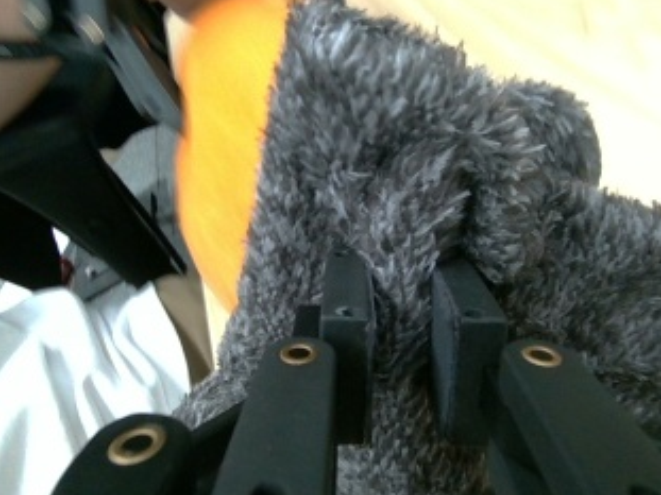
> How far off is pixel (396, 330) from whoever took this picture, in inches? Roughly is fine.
It's roughly 3 inches from the lens.
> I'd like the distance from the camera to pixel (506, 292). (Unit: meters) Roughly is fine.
I'd estimate 0.09 meters.
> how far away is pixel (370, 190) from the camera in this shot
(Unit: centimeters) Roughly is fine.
Pixel (370, 190) sits about 9 centimeters away.
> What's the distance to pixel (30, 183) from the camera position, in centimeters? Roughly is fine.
It's 41 centimeters away.
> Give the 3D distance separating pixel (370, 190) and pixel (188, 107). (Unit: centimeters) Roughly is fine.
Looks like 10 centimeters.
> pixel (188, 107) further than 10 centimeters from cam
yes
